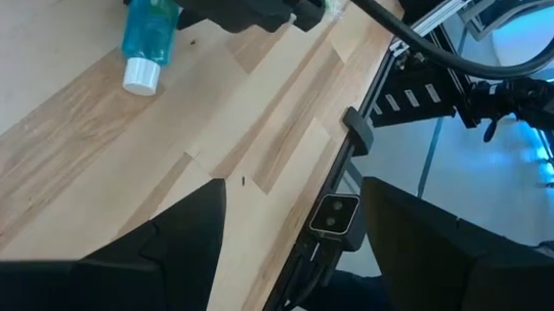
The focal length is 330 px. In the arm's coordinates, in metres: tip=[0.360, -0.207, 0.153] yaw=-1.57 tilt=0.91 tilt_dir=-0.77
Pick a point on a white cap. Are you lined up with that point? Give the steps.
White cap: pixel (140, 74)
Where the gripper would land if lowered straight down: (125, 202)
Offset right in the image ≈ -0.006 m (as if seen from straight overhead; perspective puts the point's pixel right of the landing spot)
Offset up in the image ≈ 0.087 m
Image right, in the arm's axes = (cos(yaw), sin(yaw)) = (cos(-1.57), sin(-1.57)) = (0.001, -1.000)
Image up, in the arm's axes = (-sin(yaw), cos(yaw)) = (1.000, 0.001)
Move = offset right * image right + offset up * image up = -0.006 * (0.001, -1.000) + 0.087 * (1.000, 0.001) = (0.087, 0.006) m
Target = tip + move = (0.360, -0.207) + (0.087, 0.006) = (0.447, -0.201) m
Distance to move = sqrt(0.087^2 + 0.006^2) = 0.087 m
Lined up (within 0.02 m)? 0.087 >= 0.02, so no
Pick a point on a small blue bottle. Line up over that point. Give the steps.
Small blue bottle: pixel (147, 41)
Where the gripper would land if lowered straight down: (125, 202)
Offset right in the image ≈ -0.002 m
Offset up in the image ≈ 0.114 m
Image right, in the arm's axes = (cos(yaw), sin(yaw)) = (cos(-1.57), sin(-1.57)) = (0.001, -1.000)
Image up, in the arm's axes = (-sin(yaw), cos(yaw)) = (1.000, 0.001)
Move = offset right * image right + offset up * image up = -0.002 * (0.001, -1.000) + 0.114 * (1.000, 0.001) = (0.114, 0.002) m
Target = tip + move = (0.360, -0.207) + (0.114, 0.002) = (0.474, -0.205) m
Distance to move = sqrt(0.114^2 + 0.002^2) = 0.114 m
Lined up already (within 0.02 m)? 0.114 >= 0.02, so no
